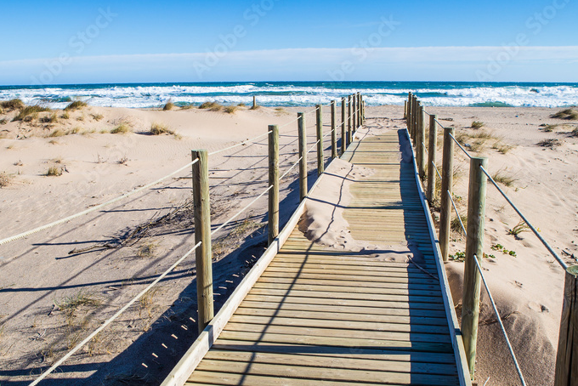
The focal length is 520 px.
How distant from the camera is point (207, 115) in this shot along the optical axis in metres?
20.5

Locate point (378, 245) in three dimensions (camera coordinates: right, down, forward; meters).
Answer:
(0.96, 0.56, 5.54)

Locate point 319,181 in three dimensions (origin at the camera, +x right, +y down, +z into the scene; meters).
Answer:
(0.47, -0.18, 8.01)

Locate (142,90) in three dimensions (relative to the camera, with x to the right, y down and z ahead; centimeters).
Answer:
(-1568, -1096, 5575)

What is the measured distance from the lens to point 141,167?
1229 cm

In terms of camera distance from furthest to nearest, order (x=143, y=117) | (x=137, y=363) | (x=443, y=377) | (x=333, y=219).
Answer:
(x=143, y=117), (x=333, y=219), (x=137, y=363), (x=443, y=377)

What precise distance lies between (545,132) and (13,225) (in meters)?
17.2

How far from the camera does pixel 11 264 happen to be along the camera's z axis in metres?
6.50

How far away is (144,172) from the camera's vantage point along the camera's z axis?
11.8m

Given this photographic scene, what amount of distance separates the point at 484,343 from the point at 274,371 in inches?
79.1

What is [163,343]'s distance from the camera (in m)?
4.52

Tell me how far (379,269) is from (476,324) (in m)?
1.69

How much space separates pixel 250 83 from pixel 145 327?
6993cm

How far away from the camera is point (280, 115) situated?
2323 cm

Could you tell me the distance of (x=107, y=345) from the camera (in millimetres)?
4531

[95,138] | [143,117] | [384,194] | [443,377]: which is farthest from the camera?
[143,117]

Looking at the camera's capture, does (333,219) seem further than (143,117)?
No

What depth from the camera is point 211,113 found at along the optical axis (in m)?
20.9

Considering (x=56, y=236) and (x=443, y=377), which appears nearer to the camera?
(x=443, y=377)

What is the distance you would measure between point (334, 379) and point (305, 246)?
98.0 inches

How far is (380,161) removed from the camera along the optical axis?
415 inches

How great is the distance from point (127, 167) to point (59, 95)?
134 feet

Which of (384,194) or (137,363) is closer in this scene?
(137,363)
